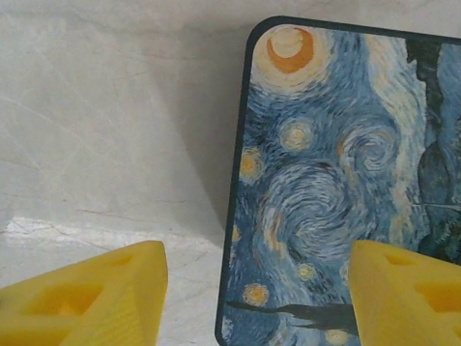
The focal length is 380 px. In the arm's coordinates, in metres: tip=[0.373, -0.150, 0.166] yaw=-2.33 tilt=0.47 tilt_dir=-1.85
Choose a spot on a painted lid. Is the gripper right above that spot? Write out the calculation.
Painted lid: at (376, 174)
Where the gripper would land: (153, 124)
Offset right in the image ≈ 0.081 m
Offset up in the image ≈ -0.010 m
Image right, in the arm's axes = (cos(yaw), sin(yaw)) = (cos(-2.33), sin(-2.33)) = (-0.688, -0.725)
Image up, in the arm's axes = (-sin(yaw), cos(yaw)) = (0.725, -0.688)
Move = offset right · image right + offset up · image up = 0.081 · (-0.688, -0.725) + (-0.010) · (0.725, -0.688) = (-0.063, -0.052) m
Target = tip + move = (0.373, -0.150) + (-0.063, -0.052) = (0.310, -0.202) m
Distance to move = √((-0.063)² + (-0.052)²) = 0.082 m
Lined up (within 0.02 m)? 0.082 ≥ 0.02, so no
